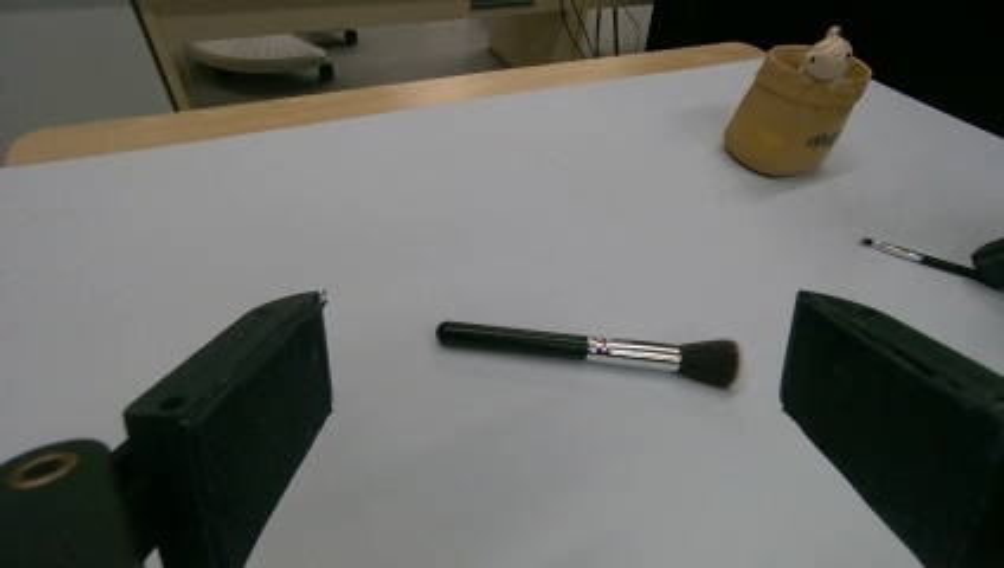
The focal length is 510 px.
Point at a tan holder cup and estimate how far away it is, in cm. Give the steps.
Position in the image: (789, 119)
Edges: (752, 85), (839, 134)
Span in the image = √((839 - 752)² + (134 - 85)²) = 100 px
True span ≈ 7.3 cm
Distance from the camera = focal length × true span / span in the image = 510 × 7.3 / 100 = 37.2 cm
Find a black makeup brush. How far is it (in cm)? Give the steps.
Position in the image: (706, 360)
Edges: (443, 344), (738, 365)
Span in the image = √((738 - 443)² + (365 - 344)²) = 296 px
True span ≈ 14.3 cm
Distance from the camera = focal length × true span / span in the image = 510 × 14.3 / 296 = 24.6 cm
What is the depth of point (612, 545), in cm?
19.3
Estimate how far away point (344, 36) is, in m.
1.973
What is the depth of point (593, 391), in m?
0.243
